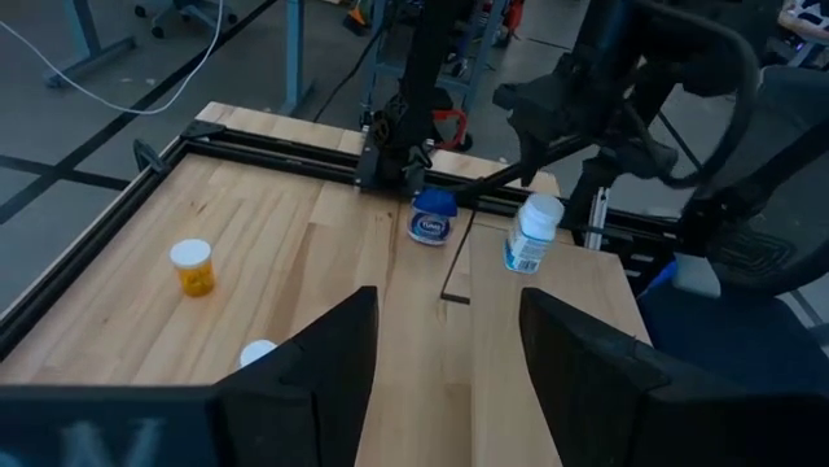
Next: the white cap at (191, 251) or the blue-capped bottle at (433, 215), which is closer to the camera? white cap
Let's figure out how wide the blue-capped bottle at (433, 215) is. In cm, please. 6.8
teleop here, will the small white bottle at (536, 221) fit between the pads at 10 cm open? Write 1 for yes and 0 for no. 1
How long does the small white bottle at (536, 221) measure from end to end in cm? 9.1
